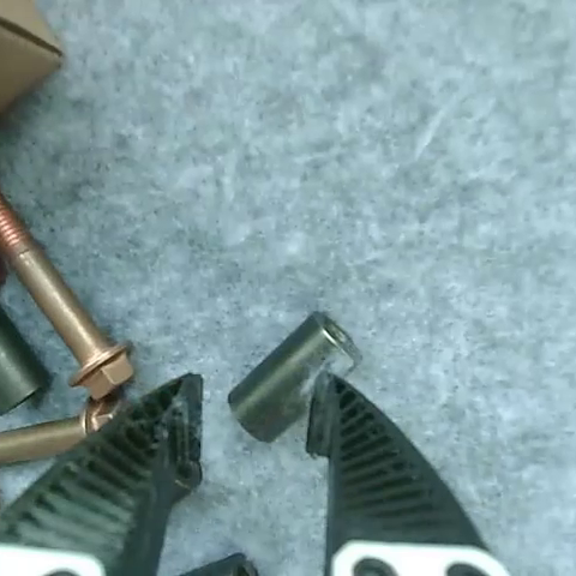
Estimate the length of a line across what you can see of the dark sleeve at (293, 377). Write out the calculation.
Actual size ≈ 3.6 cm
Endpoints: (243, 426), (343, 330)
Size in the image = √((343 − 243)² + (426 − 330)²) = 139 px
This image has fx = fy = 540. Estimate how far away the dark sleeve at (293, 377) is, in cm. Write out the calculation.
Depth = focal length × actual size / size in the image = 540 × 3.6 / 139 = 14.0 cm
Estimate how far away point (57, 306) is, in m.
0.150
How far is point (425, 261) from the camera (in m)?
0.139
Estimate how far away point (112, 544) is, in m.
0.078
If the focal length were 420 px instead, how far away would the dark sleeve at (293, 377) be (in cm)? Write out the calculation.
Depth = focal length × actual size / size in the image = 420 × 3.6 / 139 = 10.9 cm
